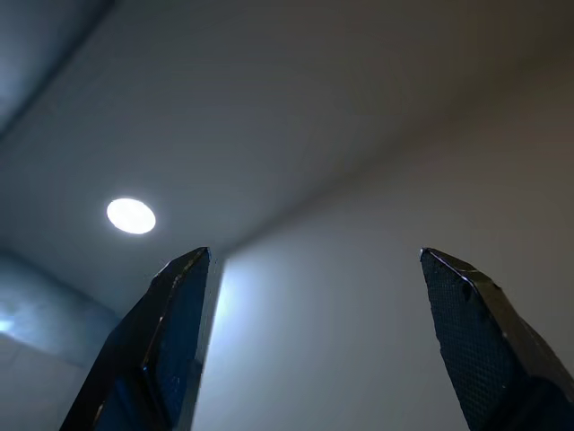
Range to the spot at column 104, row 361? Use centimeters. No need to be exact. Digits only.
6
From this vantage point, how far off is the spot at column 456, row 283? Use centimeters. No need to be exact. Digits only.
9
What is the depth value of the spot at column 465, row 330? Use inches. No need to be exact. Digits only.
3
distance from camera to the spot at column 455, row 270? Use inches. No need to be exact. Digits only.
3
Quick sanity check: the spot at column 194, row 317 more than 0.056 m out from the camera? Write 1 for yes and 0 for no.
1
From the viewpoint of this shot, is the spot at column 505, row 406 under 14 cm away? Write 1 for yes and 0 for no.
1
